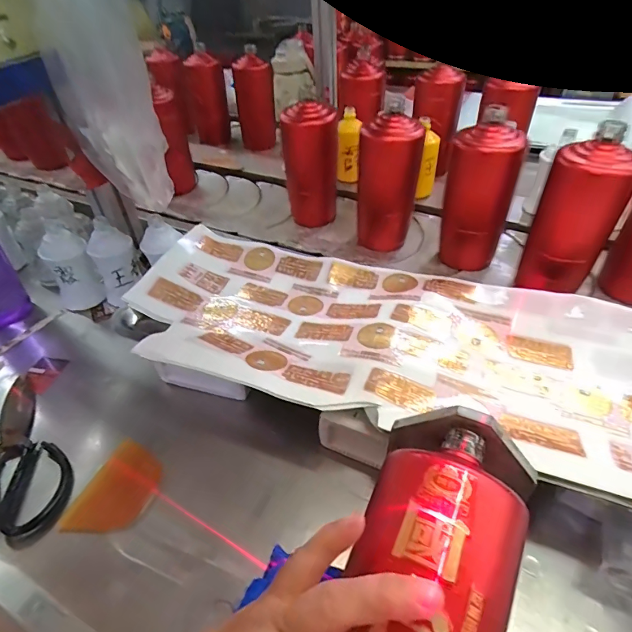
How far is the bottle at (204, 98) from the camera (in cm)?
89.5
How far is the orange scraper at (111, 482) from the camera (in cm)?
35.9
